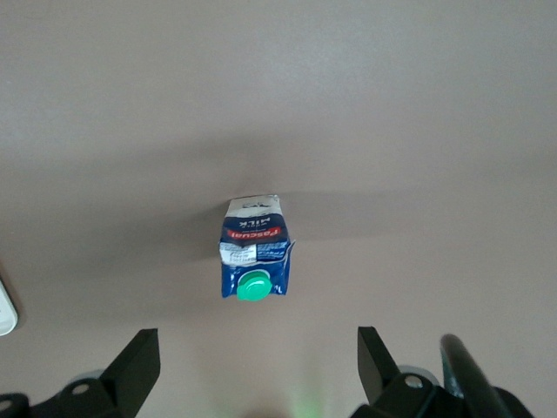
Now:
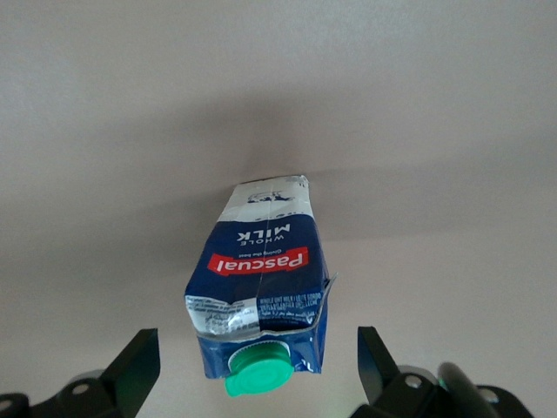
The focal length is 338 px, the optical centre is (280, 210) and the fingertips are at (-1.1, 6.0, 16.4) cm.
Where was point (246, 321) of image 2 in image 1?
[250, 256]
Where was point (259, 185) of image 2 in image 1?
[248, 199]
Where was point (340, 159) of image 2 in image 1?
[301, 185]
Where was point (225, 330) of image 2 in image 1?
[239, 260]
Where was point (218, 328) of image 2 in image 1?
[235, 259]
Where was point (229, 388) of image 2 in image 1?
[239, 293]
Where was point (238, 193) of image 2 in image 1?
[235, 203]
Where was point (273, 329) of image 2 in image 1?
[263, 260]
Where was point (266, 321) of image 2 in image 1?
[259, 257]
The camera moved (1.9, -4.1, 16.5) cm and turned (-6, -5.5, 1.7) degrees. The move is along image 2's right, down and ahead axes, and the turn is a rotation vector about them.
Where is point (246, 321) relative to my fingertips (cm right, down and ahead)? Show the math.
Same point in image 1: (250, 256)
Lens distortion: small
With the camera's turn undone = (250, 256) rotated by (6, 5.5, -1.7) degrees = (284, 221)
Disparity in y = 221 - 321 = -100 px
Pixels from centre = 221 - 210 = 11 px
Depth = (focal length * move down - pixels from centre * move ahead) / disparity = (338 * (-4.1) - 11 * 16.5) / (-100) = (-1385.8 - 181.5) / (-100) = -1567.3 / (-100) = 15.7 cm
Right of the camera = (x - centre x) * depth / focal length = (246 - 280) * 15.7 / 338 = -1.6 cm
Down from the camera = (y - centre y) * depth / focal length = (321 - 210) * 15.7 / 338 = 5.2 cm
Offset = (right, down, depth) - fingertips = (-1.6, 5.2, 15.7) - (-1.1, 6.0, 16.4) = (-0.5, -0.8, -0.7) cm
Would closing now pinch that exact spot? yes
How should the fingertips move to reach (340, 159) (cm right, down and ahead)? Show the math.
Same point in image 1: (301, 185)
Lens distortion: small, but the parallax is too slight for a reliable depth
Depth by eye ≈ 32.8 cm
Right of the camera = (x - centre x) * depth / focal length = (340 - 280) * 32.8 / 338 = 5.8 cm
Down from the camera = (y - centre y) * depth / focal length = (159 - 210) * 32.8 / 338 = -4.9 cm
Offset = (right, down, depth) - fingertips = (5.8, -4.9, 32.8) - (-1.1, 6.0, 16.4) = (6.9, -10.9, 16.4) cm
Would closing now pinch that exact spot? no
